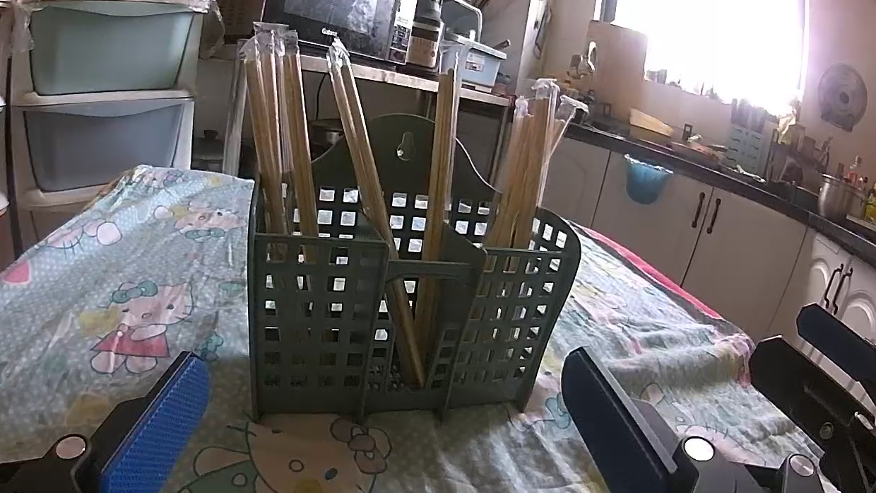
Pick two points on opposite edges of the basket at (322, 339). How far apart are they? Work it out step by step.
Physical span ~ 17.4 cm
Edge pixels: (414, 116), (414, 409)
Span in pixels = 409 - 116 = 293 px
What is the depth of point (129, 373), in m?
0.221
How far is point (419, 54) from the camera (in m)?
1.118
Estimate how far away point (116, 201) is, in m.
0.467
